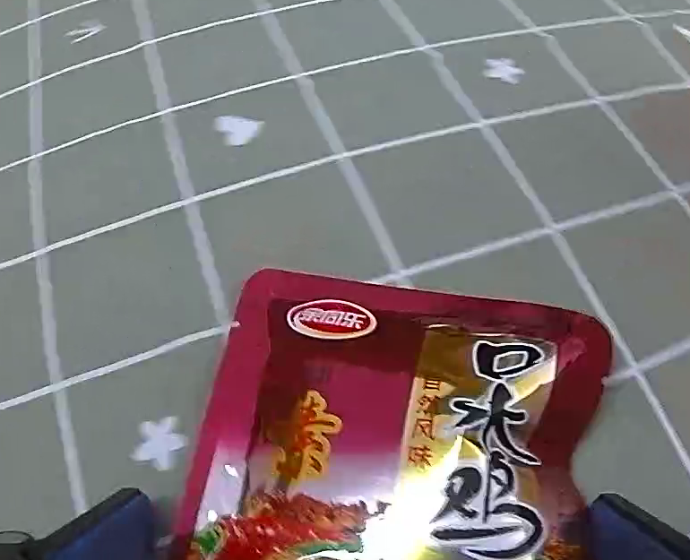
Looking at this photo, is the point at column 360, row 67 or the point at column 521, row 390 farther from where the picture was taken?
point at column 360, row 67
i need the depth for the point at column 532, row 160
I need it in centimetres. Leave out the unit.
21.0
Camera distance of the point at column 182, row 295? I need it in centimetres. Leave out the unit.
18.4
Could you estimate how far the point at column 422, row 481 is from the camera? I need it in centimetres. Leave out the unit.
13.0
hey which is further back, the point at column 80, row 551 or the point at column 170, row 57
point at column 170, row 57
